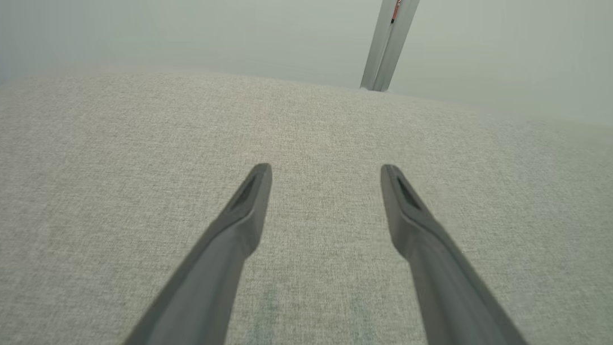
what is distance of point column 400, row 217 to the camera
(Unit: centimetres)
~7.9 centimetres.
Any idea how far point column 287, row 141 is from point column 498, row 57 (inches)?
~26.4 inches.
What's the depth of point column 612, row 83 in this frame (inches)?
~26.4 inches.
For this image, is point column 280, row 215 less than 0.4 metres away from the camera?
Yep.
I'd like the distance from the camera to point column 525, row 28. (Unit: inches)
~23.1 inches.
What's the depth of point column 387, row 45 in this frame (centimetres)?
~62.2 centimetres.
